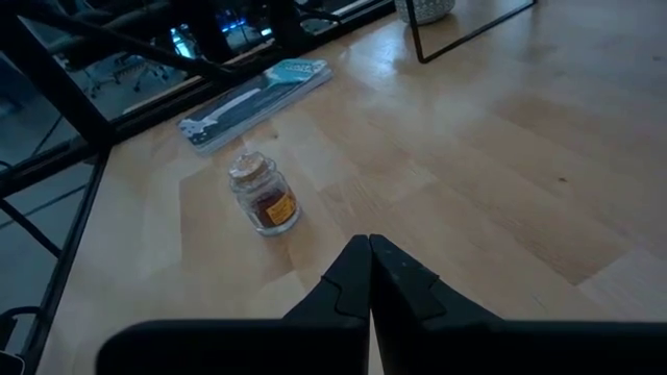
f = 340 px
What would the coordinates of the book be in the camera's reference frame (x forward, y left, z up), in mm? (485, 113, 130)
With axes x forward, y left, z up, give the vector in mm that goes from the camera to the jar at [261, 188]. (251, 56, 1)
